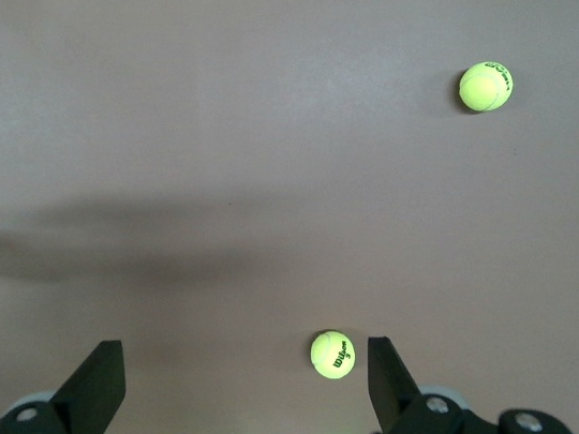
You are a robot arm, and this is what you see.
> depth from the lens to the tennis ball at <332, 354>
625 millimeters.
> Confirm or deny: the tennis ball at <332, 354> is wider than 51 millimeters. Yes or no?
Yes.
